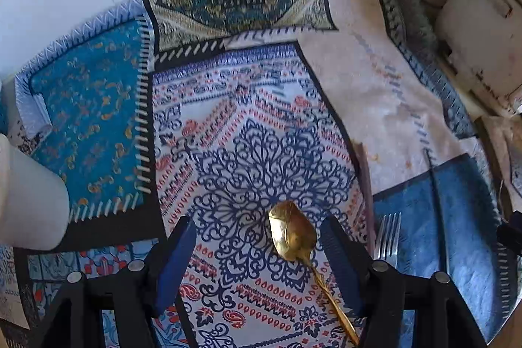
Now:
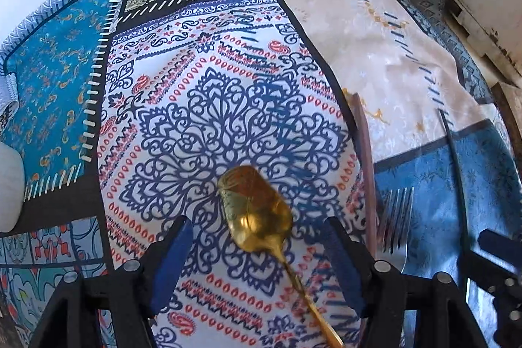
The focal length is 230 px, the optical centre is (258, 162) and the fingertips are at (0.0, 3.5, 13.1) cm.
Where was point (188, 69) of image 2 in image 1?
[232, 119]
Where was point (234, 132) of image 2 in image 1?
[273, 173]
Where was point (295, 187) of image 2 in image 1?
[318, 214]
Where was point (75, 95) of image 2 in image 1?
[122, 129]
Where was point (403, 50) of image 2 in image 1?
[398, 99]
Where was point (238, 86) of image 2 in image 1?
[273, 136]
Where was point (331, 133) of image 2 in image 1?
[342, 174]
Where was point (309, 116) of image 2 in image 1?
[327, 162]
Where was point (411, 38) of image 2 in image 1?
[405, 87]
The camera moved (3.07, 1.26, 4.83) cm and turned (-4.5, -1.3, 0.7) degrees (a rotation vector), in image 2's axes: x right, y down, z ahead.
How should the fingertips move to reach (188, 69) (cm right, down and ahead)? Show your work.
In image 1: (232, 119)
Lens distortion: too large to triangulate
Depth ≈ 14.9 cm
Right of the camera ≈ -5.0 cm
Down from the camera ≈ -6.6 cm
Offset = (right, down, depth) - fingertips = (-5.0, -6.6, 14.9) - (0.0, 3.5, 13.1) = (-5.0, -10.1, 1.8) cm
Would the fingertips close on that exact spot? no
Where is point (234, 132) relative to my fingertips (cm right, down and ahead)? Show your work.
In image 1: (273, 173)
Lens distortion: small
Without the rotation = (273, 173) rotated by (4.5, 1.3, -0.7) degrees = (278, 155)
Shift in x = 278 - 234 = 44 px
Pixels from centre = 278 - 258 = 20 px
Depth = (focal length × move right - pixels from centre × move ahead) / shift = (230 × 3.07 - 20 × 4.83) / 44 = (706.1 - 96.6) / 44 = 609.5 / 44 = 13.9 cm
Right of the camera = (x - centre x) × depth / focal length = (234 - 258) × 13.9 / 230 = -1.5 cm
Down from the camera = (y - centre y) × depth / focal length = (132 - 162) × 13.9 / 230 = -1.8 cm
Offset = (right, down, depth) - fingertips = (-1.5, -1.8, 13.9) - (0.0, 3.5, 13.1) = (-1.5, -5.3, 0.8) cm
Would the fingertips close on that exact spot? no
